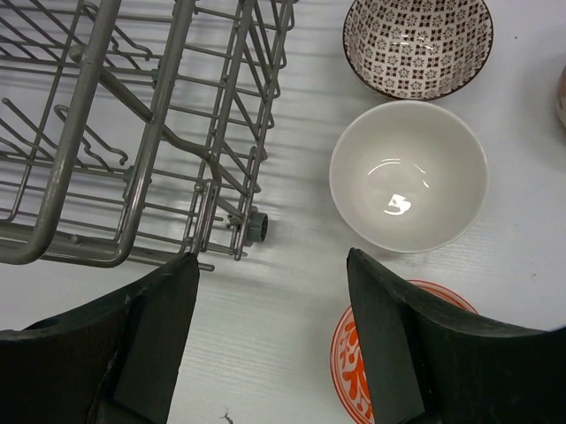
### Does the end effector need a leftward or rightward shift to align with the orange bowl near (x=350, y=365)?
Right, no doubt.

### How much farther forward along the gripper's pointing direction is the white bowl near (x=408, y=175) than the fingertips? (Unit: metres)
Something like 0.138m.

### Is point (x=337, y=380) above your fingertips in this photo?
No.

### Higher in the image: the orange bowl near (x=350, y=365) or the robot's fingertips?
In the image, the robot's fingertips appear higher than the orange bowl near (x=350, y=365).

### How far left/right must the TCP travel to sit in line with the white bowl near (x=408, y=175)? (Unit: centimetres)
About 11.3cm right, I think.

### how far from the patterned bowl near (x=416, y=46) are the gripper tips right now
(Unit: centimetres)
28.0cm away.

